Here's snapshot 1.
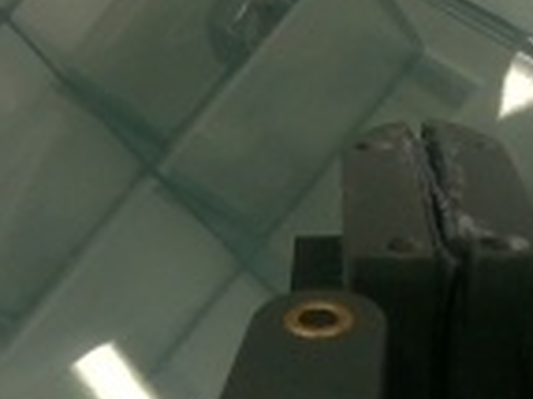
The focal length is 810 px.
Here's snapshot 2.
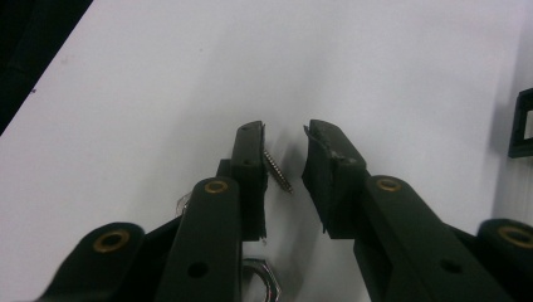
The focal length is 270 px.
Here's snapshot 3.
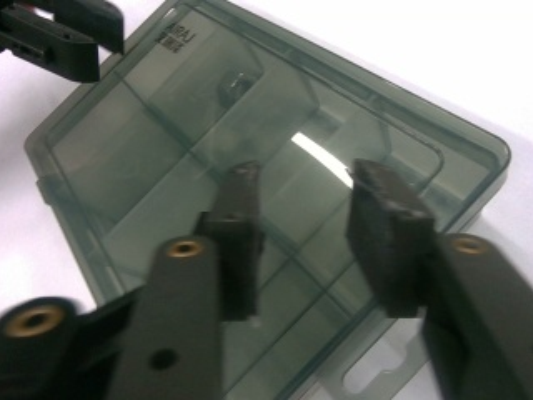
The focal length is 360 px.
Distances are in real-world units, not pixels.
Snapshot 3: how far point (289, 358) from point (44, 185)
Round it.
approx. 16 cm
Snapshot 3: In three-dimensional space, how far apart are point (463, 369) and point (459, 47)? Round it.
approx. 16 cm
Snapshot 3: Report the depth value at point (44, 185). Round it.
approx. 19 cm
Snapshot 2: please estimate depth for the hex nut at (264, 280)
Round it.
approx. 9 cm
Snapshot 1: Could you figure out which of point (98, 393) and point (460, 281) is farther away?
point (98, 393)
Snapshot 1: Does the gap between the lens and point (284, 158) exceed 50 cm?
no
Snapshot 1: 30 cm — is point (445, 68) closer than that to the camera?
yes
